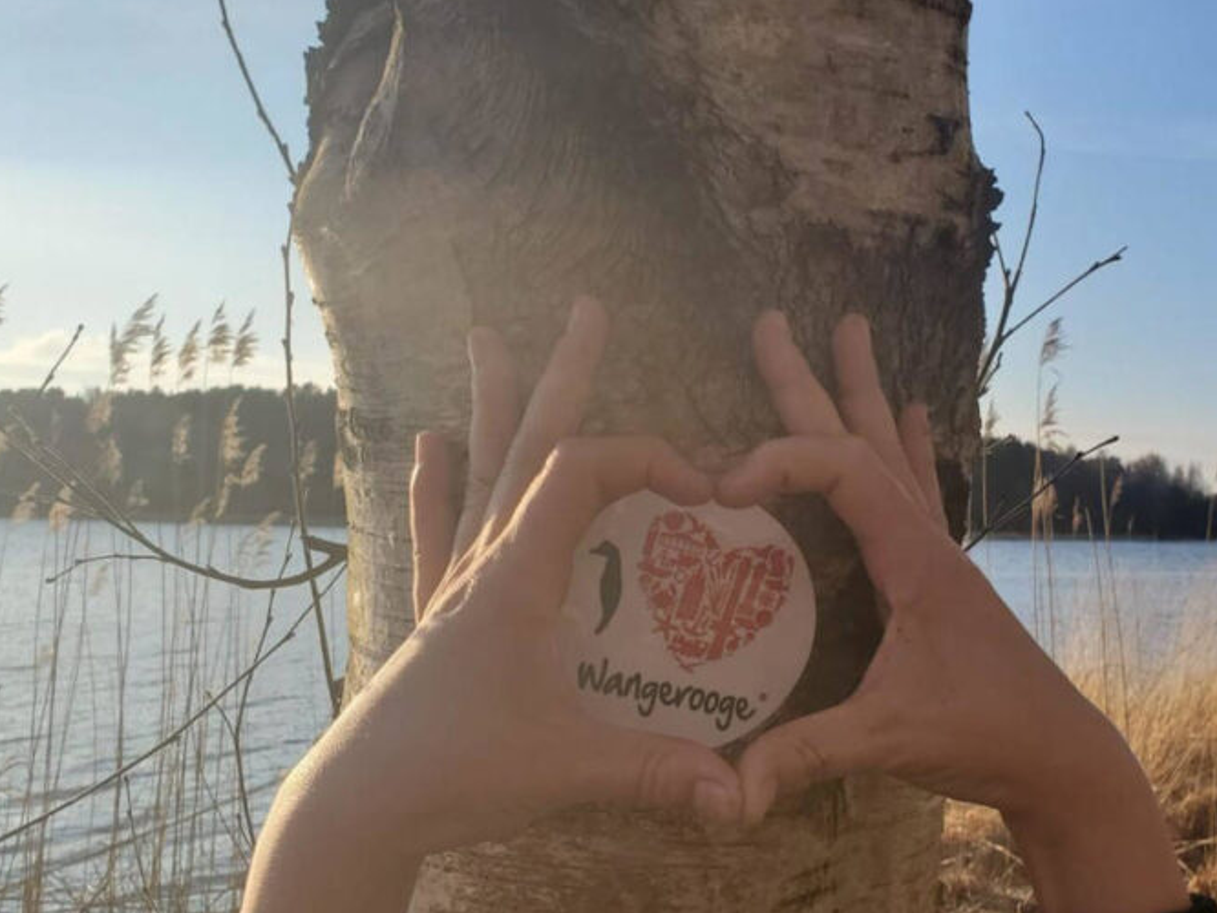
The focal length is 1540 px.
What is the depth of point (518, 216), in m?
0.652
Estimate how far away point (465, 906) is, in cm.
65.8
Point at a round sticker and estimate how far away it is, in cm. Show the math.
Location: (686, 619)
Edges: (563, 607), (814, 630)
Apparent span = √((814 - 563)² + (630 - 607)²) = 252 px
Physical span ≈ 10.3 cm
Depth = focal length × physical span / apparent span = 1540 × 10.3 / 252 = 62.9 cm
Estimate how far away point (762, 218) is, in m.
0.661
